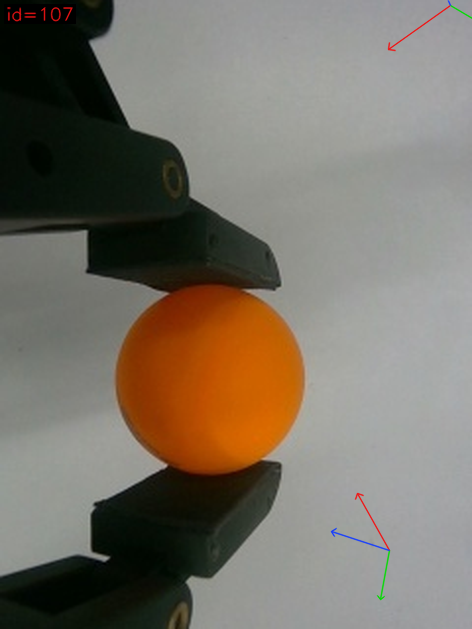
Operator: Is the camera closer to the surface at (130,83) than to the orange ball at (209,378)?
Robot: Nope.
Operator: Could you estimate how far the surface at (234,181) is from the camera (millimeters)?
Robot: 221mm.
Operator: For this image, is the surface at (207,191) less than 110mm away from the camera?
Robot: Nope.
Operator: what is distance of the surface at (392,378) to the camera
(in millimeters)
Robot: 213mm.
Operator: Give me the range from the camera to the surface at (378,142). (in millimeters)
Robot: 233mm.
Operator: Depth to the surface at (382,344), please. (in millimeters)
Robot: 215mm.
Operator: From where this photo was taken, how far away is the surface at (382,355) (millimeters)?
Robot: 214mm.
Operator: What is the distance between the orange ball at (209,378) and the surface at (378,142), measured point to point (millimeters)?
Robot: 197mm.
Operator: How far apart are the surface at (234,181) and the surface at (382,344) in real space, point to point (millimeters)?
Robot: 111mm.
